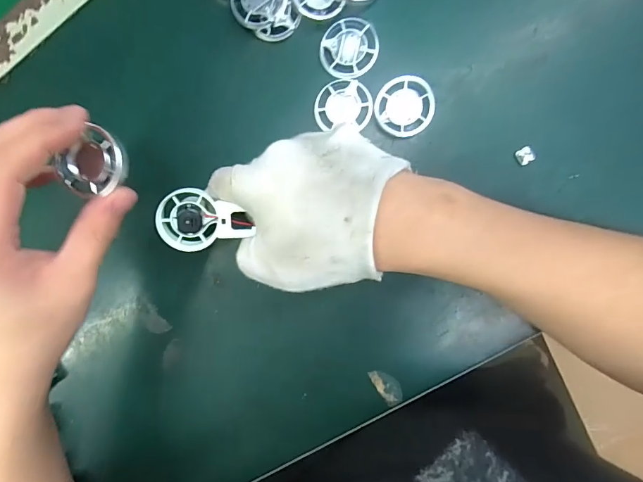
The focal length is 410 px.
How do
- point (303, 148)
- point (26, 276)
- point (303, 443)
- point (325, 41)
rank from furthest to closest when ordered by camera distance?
point (303, 443) > point (325, 41) > point (303, 148) > point (26, 276)

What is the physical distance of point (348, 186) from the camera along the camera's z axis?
21.9 centimetres

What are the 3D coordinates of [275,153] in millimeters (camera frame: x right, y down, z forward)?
(-27, -51, 231)

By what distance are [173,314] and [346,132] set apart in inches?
7.95

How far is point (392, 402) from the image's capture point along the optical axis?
1.045 ft

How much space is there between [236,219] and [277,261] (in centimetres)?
4.4

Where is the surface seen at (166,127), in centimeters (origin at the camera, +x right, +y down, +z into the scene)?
(-12.6, -9.3, 31.5)

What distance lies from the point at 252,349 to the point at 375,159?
0.187 m

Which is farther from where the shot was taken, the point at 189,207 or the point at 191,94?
the point at 191,94

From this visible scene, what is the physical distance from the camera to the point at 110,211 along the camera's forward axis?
205 mm

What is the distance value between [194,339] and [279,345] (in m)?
0.070

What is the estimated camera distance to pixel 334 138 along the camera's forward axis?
0.797 feet

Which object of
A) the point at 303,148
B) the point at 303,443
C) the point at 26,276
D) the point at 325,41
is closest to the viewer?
the point at 26,276

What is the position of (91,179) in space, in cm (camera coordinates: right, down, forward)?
(-12.5, -3.4, 20.5)

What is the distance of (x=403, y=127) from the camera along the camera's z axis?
0.291 meters

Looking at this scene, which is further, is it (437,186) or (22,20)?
(22,20)

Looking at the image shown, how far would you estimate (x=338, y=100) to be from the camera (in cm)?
29.1

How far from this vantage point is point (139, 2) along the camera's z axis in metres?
0.294

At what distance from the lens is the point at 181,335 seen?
32.5cm

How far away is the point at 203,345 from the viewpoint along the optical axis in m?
0.327

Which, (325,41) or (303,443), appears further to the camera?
(303,443)

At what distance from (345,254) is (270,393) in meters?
0.168
